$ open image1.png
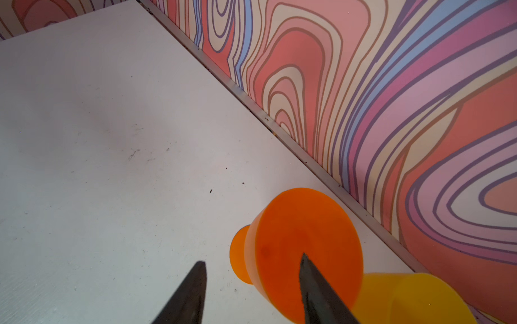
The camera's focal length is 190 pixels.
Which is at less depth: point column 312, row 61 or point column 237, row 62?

point column 312, row 61

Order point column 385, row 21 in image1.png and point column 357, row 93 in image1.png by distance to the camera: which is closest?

point column 385, row 21 in image1.png

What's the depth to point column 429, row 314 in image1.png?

14.7 centimetres

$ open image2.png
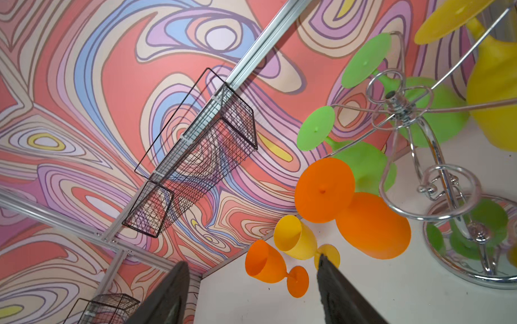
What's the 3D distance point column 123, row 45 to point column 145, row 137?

21.8 centimetres

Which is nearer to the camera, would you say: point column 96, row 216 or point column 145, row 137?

point column 145, row 137

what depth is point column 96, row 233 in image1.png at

24.2 centimetres

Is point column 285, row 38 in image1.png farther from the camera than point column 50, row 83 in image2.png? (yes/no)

no

